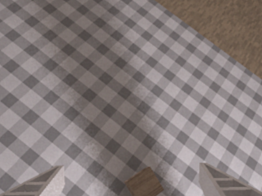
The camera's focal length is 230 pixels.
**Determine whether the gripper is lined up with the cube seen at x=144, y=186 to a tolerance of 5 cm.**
no

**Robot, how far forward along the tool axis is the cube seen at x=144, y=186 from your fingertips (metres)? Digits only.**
0.138

